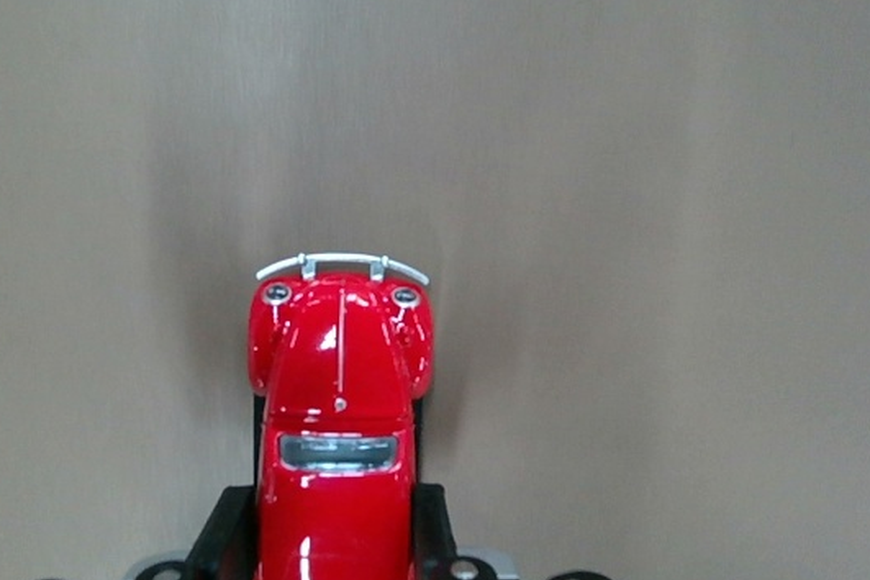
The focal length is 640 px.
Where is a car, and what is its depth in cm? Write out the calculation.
Pixel: (341, 323)
Edges: (255, 459), (416, 460)
Size in pixels = √((416 − 255)² + (460 − 459)²) = 161 px
True size ≈ 3.6 cm
Depth = focal length × true size ÷ size in pixels = 640 × 3.6 ÷ 161 = 14.3 cm
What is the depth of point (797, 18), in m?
0.166
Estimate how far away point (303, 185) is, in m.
0.164
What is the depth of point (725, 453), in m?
0.180
